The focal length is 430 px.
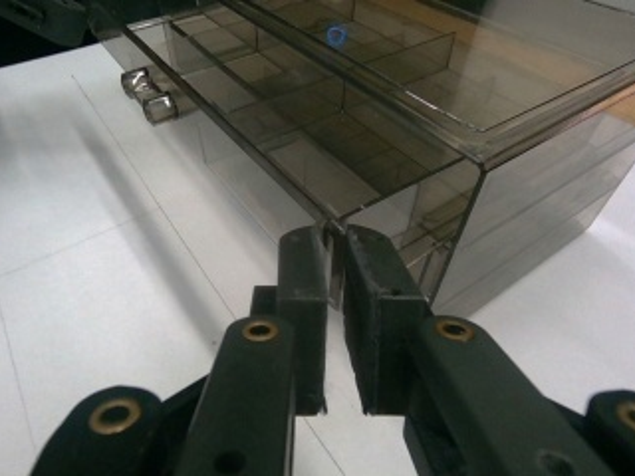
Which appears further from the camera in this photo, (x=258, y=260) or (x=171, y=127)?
(x=171, y=127)

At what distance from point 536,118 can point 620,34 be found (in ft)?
0.294

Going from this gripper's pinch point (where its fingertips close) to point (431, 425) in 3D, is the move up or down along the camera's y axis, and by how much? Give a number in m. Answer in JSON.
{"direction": "down", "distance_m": 0.023}

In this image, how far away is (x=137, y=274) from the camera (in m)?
0.213

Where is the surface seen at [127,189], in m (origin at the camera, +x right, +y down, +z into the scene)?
(-0.116, -0.030, 0.256)

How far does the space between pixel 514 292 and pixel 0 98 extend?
1.266 ft

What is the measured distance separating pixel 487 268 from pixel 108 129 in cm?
26.5

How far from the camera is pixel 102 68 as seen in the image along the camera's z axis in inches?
14.01

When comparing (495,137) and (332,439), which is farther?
(332,439)

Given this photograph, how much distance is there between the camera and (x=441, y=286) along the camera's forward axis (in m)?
0.135

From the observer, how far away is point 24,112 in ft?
1.016

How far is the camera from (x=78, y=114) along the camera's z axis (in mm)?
310

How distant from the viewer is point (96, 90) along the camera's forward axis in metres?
0.333

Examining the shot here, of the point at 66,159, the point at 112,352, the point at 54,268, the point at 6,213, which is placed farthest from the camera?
the point at 66,159

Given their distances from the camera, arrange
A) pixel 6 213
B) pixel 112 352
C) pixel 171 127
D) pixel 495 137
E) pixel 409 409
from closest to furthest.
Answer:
pixel 409 409 < pixel 495 137 < pixel 112 352 < pixel 6 213 < pixel 171 127

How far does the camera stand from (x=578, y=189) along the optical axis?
175 mm

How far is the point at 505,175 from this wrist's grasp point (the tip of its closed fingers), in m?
0.054

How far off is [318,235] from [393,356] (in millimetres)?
34

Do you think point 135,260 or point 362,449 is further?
point 135,260

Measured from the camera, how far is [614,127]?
155 mm

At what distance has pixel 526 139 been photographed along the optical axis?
0.119m

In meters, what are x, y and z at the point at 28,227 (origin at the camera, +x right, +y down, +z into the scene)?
(-0.163, -0.006, 0.233)

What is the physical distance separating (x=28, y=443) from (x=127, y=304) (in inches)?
2.64

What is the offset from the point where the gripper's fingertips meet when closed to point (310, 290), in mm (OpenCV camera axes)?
(-3, 3, -36)

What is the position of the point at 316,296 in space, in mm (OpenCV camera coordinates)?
(0, 10, 75)

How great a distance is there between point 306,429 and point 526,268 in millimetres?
124

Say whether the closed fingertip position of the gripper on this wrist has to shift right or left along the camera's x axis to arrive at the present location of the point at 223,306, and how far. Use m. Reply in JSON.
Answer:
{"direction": "left", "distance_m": 0.046}
